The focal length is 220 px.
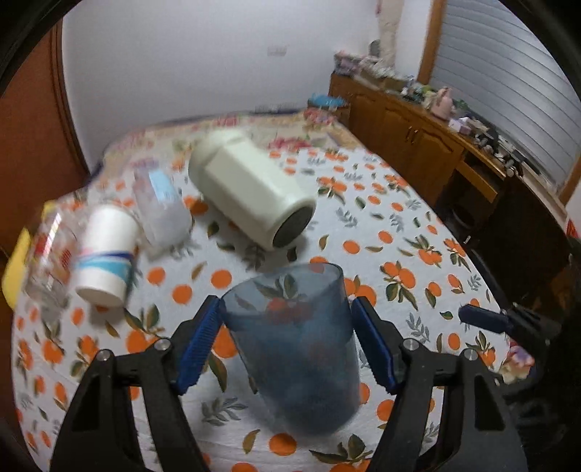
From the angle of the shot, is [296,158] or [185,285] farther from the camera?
[296,158]

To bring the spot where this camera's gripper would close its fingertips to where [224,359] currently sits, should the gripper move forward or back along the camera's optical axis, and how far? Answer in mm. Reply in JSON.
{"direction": "forward", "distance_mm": 27}

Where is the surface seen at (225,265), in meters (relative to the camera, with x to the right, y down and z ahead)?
(-0.064, 0.024, 0.217)

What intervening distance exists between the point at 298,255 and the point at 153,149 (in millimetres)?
1000

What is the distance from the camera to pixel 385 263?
0.241 metres

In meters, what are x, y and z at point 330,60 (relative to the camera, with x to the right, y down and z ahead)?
(0.413, -1.775, 1.633)

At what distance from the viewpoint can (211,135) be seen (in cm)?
21.4

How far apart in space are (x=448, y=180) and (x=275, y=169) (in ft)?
4.296

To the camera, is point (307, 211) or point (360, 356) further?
point (307, 211)

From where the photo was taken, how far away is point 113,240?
0.157 metres

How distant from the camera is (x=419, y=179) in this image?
1.254 m

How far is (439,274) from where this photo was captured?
239mm

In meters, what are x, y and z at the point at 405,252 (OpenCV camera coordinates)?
(0.148, 0.015, 0.255)

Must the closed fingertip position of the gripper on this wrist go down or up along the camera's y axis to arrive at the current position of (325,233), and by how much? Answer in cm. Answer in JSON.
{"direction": "up", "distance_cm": 4.4}

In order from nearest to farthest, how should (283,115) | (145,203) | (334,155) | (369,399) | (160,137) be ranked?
(369,399), (145,203), (334,155), (160,137), (283,115)

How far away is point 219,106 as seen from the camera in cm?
171.1

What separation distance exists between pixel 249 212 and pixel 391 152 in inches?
62.23

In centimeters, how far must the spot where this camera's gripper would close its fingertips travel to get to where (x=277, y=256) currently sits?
10.3

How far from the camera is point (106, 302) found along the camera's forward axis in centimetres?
15.0

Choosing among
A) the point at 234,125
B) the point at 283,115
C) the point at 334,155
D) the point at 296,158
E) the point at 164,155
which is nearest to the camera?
the point at 296,158

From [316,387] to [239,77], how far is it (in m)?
2.160

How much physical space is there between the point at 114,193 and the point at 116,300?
0.693 ft

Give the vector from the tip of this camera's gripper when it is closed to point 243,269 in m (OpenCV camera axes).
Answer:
(-0.044, -0.007, 0.086)

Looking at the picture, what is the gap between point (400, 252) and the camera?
0.255 m

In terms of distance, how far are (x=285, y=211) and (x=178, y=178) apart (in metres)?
0.215

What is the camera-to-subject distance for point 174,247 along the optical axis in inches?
8.73

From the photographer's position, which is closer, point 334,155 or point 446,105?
point 334,155
